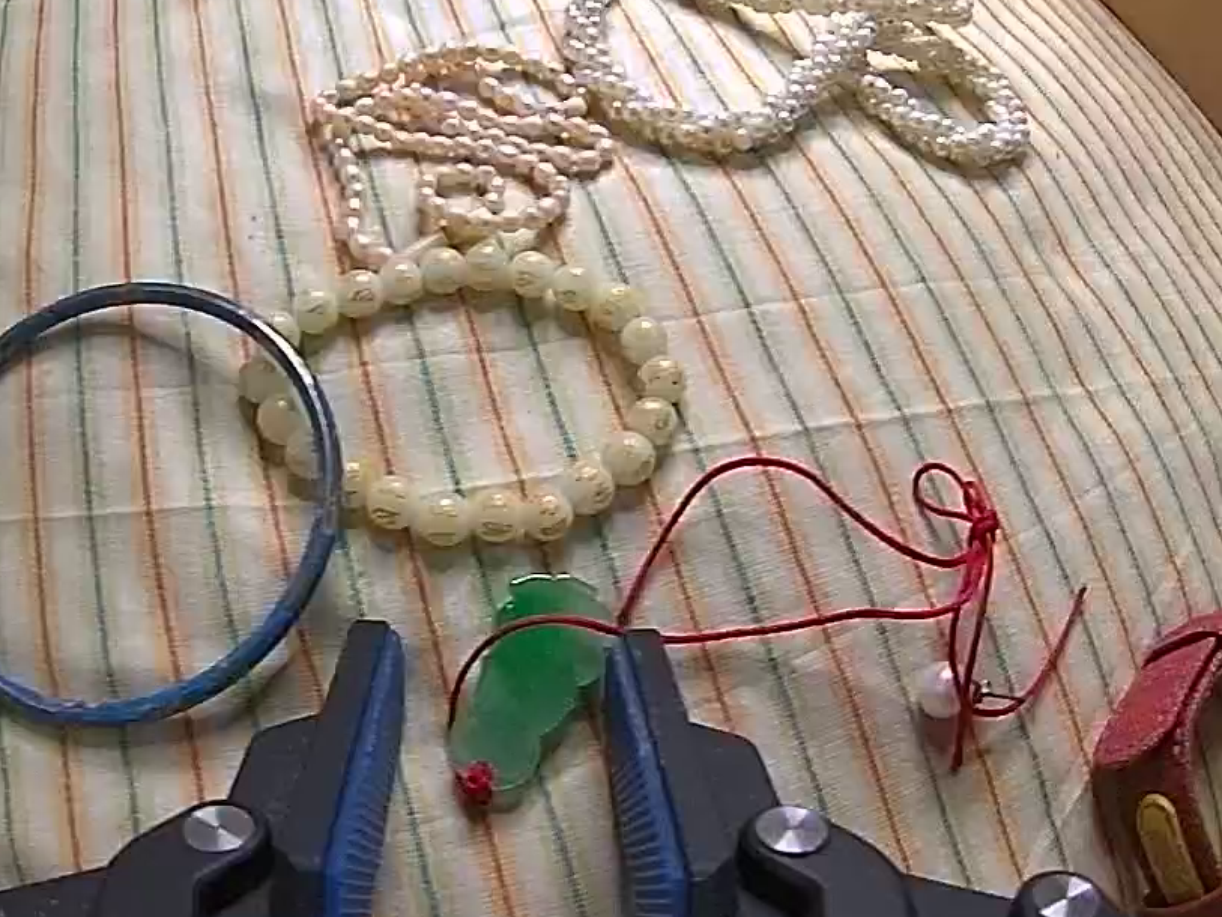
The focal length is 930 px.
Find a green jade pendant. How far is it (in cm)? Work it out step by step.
Location: (528, 702)
Endpoints: (466, 665), (575, 719)
Size in pixels = sqrt((575 - 466)^2 + (719 - 665)^2) = 122 px
Real size: about 1.7 cm
Distance = focal length * real size / size in pixels = 930 * 1.7 / 122 = 13.0 cm
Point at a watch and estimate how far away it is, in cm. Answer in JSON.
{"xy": [1219, 779], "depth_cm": 11.9}
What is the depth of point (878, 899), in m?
0.067
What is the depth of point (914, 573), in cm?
13.5
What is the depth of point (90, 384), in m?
0.141
